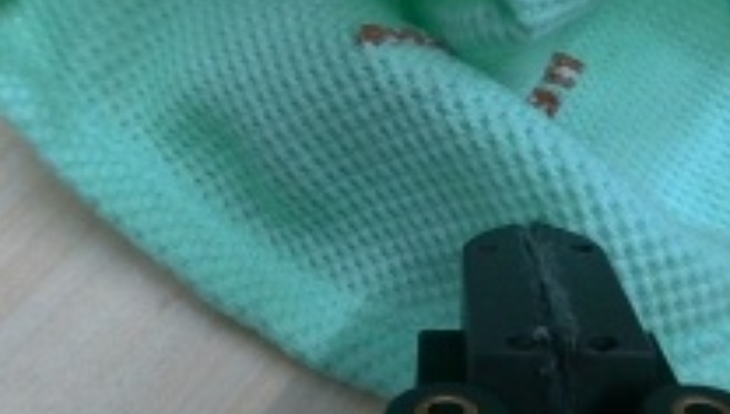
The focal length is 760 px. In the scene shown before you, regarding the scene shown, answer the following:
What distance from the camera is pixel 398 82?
9.6 centimetres

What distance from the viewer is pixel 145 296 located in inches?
4.97

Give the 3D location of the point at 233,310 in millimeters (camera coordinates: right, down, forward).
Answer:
(-18, 14, 108)

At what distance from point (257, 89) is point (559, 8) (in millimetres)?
40

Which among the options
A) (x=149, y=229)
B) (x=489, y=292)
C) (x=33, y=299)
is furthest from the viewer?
(x=33, y=299)

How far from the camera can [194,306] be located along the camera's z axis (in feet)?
0.397

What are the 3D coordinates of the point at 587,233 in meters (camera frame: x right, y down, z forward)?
(0.029, 0.003, 0.095)

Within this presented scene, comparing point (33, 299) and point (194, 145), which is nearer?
point (194, 145)

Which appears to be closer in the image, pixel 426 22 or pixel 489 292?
pixel 489 292

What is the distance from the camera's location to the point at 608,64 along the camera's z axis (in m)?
0.134

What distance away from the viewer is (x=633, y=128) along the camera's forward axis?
0.408ft

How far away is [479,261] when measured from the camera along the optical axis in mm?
90

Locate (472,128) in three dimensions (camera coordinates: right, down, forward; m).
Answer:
(0.013, -0.010, 0.094)

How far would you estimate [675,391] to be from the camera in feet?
0.227

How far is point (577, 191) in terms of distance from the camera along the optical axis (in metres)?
0.094

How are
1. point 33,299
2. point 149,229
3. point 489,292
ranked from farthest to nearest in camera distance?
point 33,299 → point 149,229 → point 489,292

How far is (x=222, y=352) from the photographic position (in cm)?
12.3

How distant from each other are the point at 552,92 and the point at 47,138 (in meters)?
0.079

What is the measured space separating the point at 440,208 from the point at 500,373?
3.0 cm

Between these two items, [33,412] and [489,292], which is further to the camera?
[33,412]

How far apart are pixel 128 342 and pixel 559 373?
0.248ft

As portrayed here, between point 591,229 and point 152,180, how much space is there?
2.28 inches

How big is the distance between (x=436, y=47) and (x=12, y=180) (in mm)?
77
